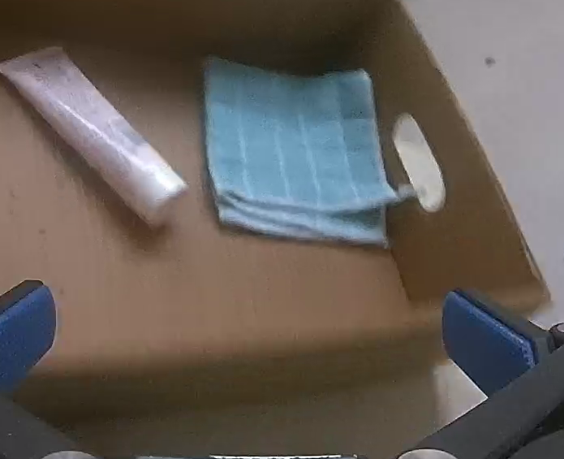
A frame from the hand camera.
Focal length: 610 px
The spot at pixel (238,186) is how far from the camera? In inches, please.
16.6 in.

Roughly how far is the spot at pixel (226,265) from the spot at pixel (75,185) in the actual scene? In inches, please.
4.3 in.

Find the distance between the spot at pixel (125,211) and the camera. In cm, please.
37.5 cm.

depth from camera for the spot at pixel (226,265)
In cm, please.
39.4 cm.

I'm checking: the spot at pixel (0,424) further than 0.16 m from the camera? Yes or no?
No.

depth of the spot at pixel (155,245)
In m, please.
0.375 m.

